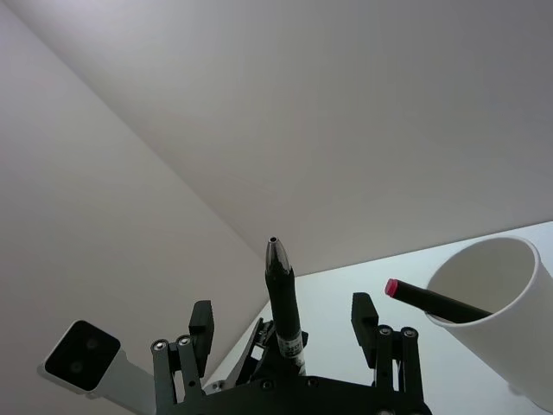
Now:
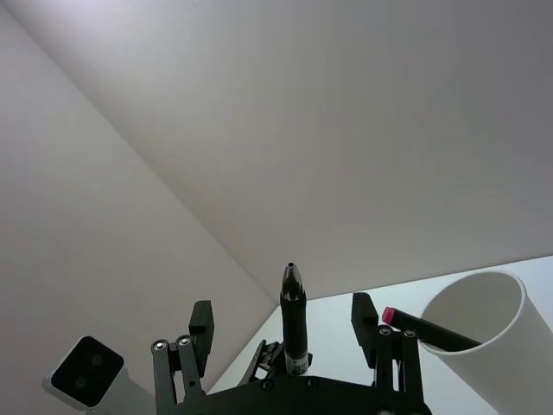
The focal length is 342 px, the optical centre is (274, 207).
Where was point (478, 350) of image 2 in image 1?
[486, 322]
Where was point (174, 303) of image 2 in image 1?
[179, 280]
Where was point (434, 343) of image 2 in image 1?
[440, 315]
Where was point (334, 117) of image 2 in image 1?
[332, 80]
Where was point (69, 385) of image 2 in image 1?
[64, 370]
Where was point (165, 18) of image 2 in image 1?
out of view
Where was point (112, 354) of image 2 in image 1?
[108, 337]
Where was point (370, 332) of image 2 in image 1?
on the gripper
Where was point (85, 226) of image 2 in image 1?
[84, 207]
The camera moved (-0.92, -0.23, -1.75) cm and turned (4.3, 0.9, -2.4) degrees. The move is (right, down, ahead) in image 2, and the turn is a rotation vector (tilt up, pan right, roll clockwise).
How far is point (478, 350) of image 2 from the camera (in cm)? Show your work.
In image 1: (486, 322)
Lens distortion: small
Corrected for the turn = (486, 322) rotated by (-4.3, -0.9, 2.4) degrees = (479, 359)
Shift in y = 359 − 350 = 9 px, too small to triangulate
Depth by eye ≈ 23.1 cm
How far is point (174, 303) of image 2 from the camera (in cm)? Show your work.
In image 1: (179, 280)
Lens distortion: small
Corrected for the turn = (179, 280) rotated by (-4.3, -0.9, 2.4) degrees = (168, 303)
Shift in x = 168 − 174 = -6 px, too small to triangulate
Depth by eye ≈ 77.8 cm
